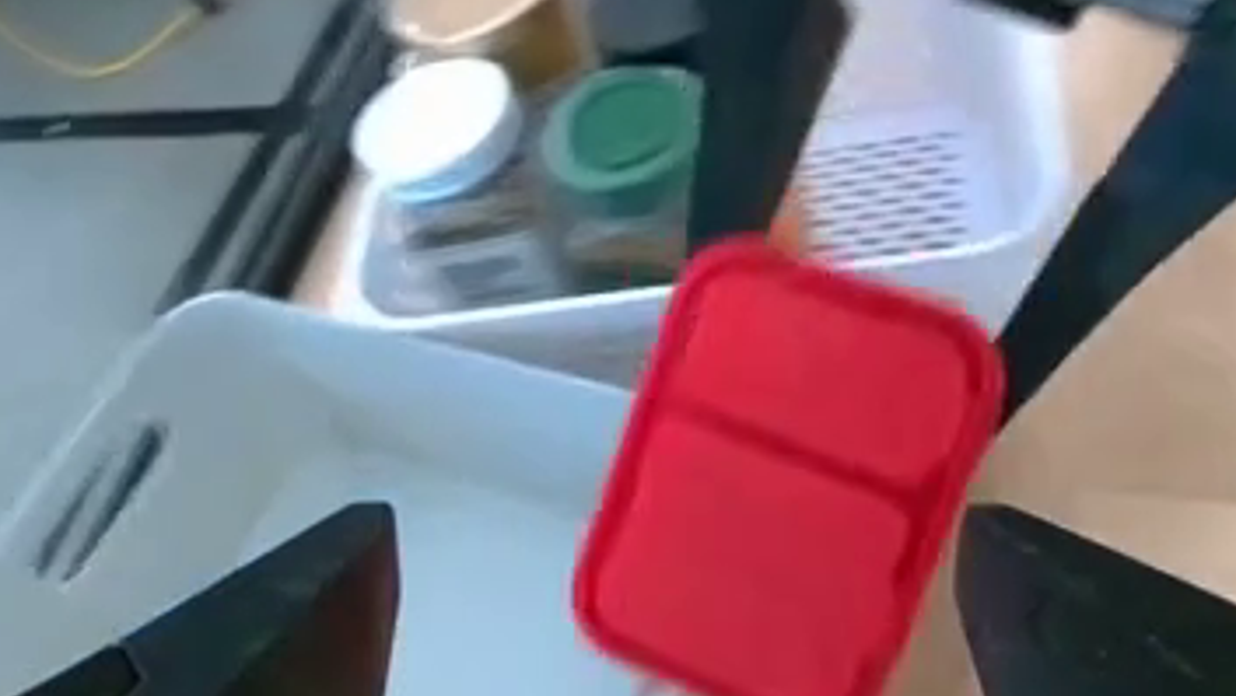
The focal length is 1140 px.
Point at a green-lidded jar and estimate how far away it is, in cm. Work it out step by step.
Position in the image: (625, 117)
Opposite edges: (623, 68), (623, 285)
Span in pixels = 285 - 68 = 217 px
Actual span ≈ 5.6 cm
Depth = focal length * actual span / span in pixels = 1140 * 5.6 / 217 = 29.4 cm
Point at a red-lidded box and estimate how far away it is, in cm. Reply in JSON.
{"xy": [821, 396], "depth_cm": 15.4}
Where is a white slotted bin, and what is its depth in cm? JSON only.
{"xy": [299, 414], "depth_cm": 38.3}
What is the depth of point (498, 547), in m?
0.357
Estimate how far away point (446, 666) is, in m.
0.340
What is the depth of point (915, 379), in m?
0.151
